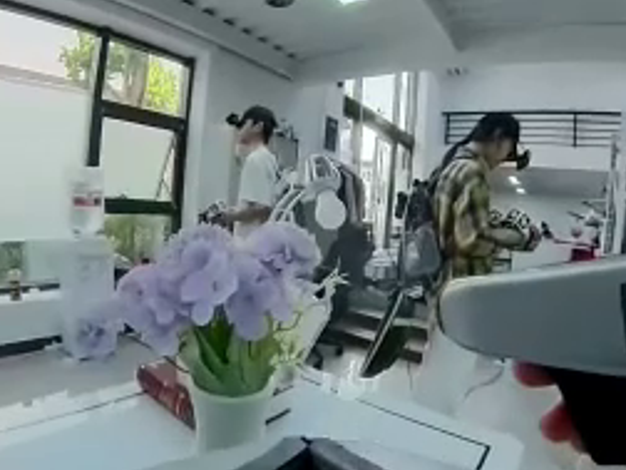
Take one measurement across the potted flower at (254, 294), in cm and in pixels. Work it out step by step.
Physical span ≈ 11.9 cm
Edge pixels: (181, 366), (311, 239)
Apparent span = √((311 − 181)² + (366 − 239)²) = 182 px
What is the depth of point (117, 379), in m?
2.197
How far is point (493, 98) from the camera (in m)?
4.133
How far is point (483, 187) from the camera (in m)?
1.342
